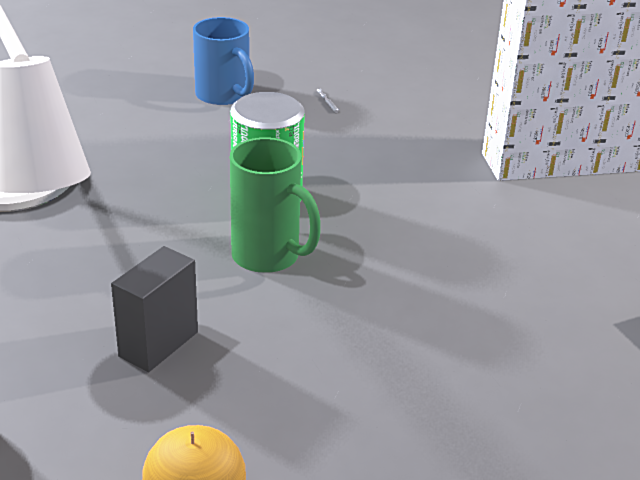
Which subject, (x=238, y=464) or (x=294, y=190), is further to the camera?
(x=294, y=190)

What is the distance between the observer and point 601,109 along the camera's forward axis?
113.6 cm

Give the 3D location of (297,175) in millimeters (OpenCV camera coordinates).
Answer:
(-21, -59, 975)

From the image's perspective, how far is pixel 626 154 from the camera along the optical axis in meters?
1.176

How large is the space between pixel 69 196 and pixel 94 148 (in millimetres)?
101

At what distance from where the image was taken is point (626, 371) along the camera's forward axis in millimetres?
918

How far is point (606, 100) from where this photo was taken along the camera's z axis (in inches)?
44.51

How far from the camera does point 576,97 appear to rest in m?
1.122

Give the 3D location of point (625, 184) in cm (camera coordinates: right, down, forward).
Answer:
(33.8, -6.1, 117.1)

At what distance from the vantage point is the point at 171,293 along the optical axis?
881mm

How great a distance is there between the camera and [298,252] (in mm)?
997

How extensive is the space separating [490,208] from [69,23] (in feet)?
2.254

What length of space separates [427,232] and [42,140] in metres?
0.445

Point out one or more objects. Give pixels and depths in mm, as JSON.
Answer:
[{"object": "mug", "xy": [222, 60], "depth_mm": 1256}]

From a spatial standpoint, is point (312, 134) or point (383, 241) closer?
point (383, 241)

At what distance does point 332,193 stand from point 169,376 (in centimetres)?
32.5

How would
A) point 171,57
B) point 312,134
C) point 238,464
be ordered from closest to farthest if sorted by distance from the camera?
point 238,464, point 312,134, point 171,57

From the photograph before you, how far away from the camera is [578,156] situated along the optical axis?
3.828 feet
